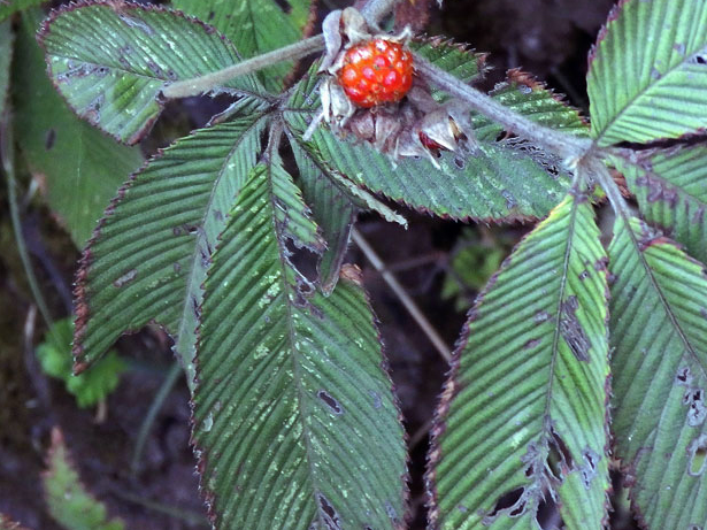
<question>Find the true width of the plant stem at [504, 114].</question>
<answer>3 mm</answer>
<question>Let me know the depth of the plant stem at [504, 114].</question>
<answer>255 mm</answer>
<question>Depth reading at the green leaflet at [523, 458]?</question>
<answer>265 mm</answer>
